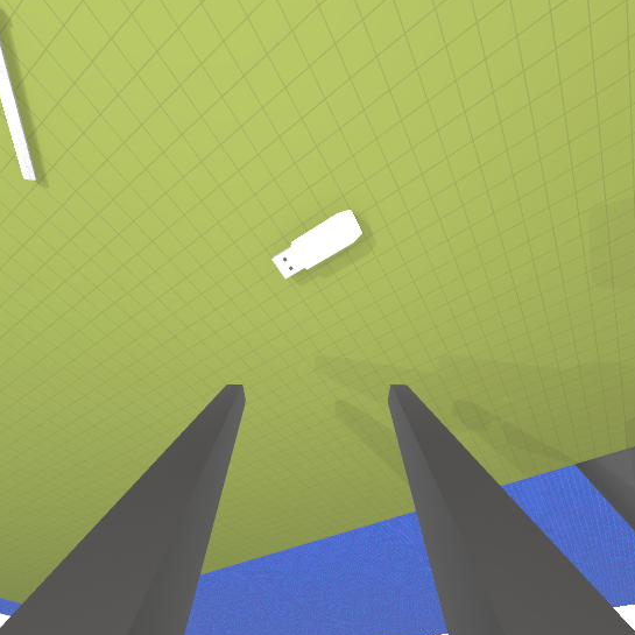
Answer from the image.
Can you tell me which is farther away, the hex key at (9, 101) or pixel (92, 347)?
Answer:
pixel (92, 347)
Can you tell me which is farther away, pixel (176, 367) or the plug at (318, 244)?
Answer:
pixel (176, 367)
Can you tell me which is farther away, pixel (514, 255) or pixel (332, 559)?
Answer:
pixel (332, 559)
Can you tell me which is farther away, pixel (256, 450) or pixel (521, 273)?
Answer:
pixel (256, 450)
